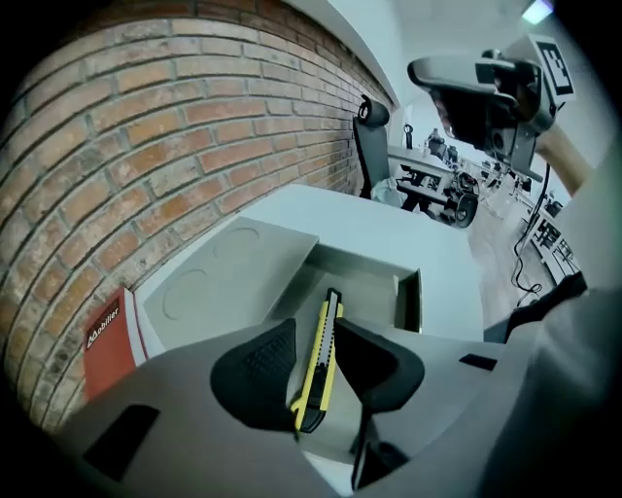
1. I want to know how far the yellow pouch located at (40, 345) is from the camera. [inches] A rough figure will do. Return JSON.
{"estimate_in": null}
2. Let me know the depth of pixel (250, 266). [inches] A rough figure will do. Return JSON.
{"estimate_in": 7}
